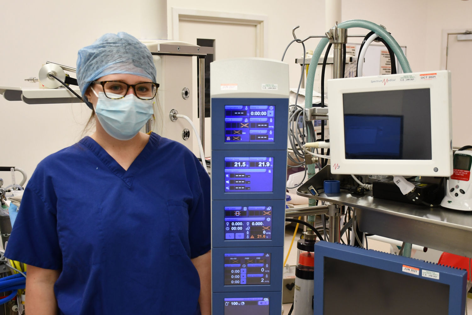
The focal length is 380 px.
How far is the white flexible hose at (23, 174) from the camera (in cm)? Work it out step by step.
Edge pixels: (15, 166), (22, 186)
Actual size: about 11.1 cm
Size in the image = sqrt((22 - 15)^2 + (186 - 166)^2) = 21 px
Depth = focal length * actual size / size in the image = 380 * 11.1 / 21 = 200.9 cm
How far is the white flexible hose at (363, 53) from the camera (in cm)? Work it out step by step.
Edge pixels: (375, 33), (357, 76)
Actual size: about 19.3 cm
Size in the image = sqrt((375 - 357)^2 + (76 - 33)^2) = 47 px
Depth = focal length * actual size / size in the image = 380 * 19.3 / 47 = 156.0 cm
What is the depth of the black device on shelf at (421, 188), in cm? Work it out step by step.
Edge pixels: (372, 186), (444, 196)
Actual size: about 26.2 cm
Size in the image = sqrt((444 - 372)^2 + (196 - 186)^2) = 73 px
Depth = focal length * actual size / size in the image = 380 * 26.2 / 73 = 136.4 cm
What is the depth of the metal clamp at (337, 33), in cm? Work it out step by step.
Edge pixels: (325, 32), (347, 32)
Actual size: about 9.0 cm
Size in the image = 347 - 325 = 22 px
Depth = focal length * actual size / size in the image = 380 * 9.0 / 22 = 155.5 cm
